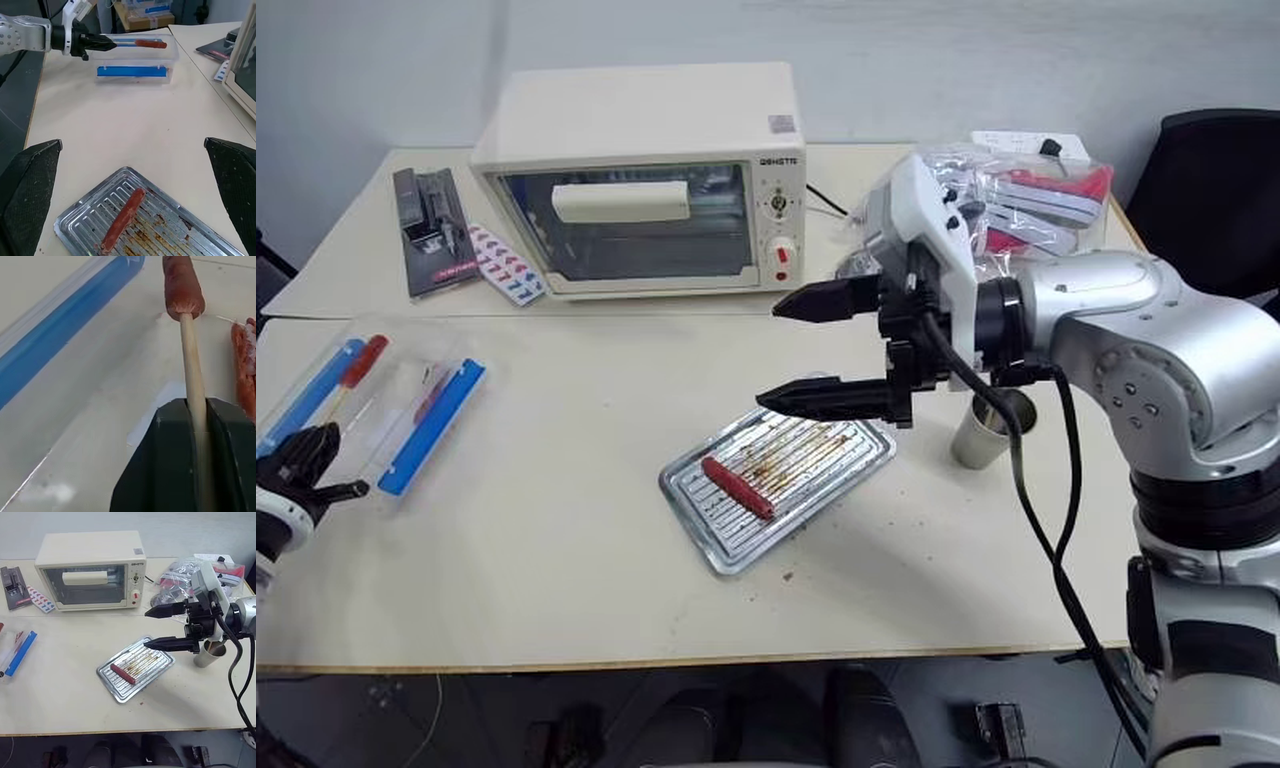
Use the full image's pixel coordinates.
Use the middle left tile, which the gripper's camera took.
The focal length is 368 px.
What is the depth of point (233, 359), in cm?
21.4
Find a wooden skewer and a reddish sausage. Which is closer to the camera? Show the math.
Wooden skewer: at (193, 363), depth ≈ 11.1 cm
Reddish sausage: at (183, 281), depth ≈ 16.0 cm
Depths: 11.1 < 16.0
Answer: wooden skewer
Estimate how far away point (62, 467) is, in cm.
17.1
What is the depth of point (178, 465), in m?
0.07
